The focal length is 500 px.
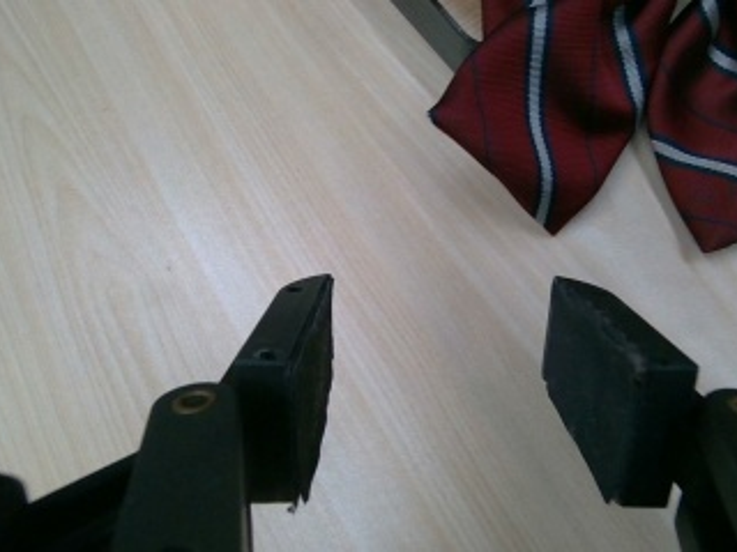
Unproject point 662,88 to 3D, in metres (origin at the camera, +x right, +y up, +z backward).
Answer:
(0.097, 0.062, -0.160)

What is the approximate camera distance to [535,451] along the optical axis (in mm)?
160

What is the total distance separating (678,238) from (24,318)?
0.820ft

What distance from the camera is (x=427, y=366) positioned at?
0.17 m

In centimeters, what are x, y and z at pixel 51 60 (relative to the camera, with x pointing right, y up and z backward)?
(-14.5, 9.9, -23.5)

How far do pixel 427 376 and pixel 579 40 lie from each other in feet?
0.39

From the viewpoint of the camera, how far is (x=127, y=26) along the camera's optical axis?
0.756 feet

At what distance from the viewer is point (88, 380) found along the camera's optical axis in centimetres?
19.6

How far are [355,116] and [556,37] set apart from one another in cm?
7.9

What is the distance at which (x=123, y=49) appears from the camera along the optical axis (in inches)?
8.97

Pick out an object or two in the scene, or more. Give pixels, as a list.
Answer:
- red striped bow tie (652, 104)

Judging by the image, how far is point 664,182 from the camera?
0.17m

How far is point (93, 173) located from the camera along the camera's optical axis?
8.52 inches

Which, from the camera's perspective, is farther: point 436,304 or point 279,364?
point 436,304

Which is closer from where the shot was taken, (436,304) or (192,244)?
(436,304)

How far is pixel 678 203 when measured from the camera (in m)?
0.16

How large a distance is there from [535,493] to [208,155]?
17.5 cm
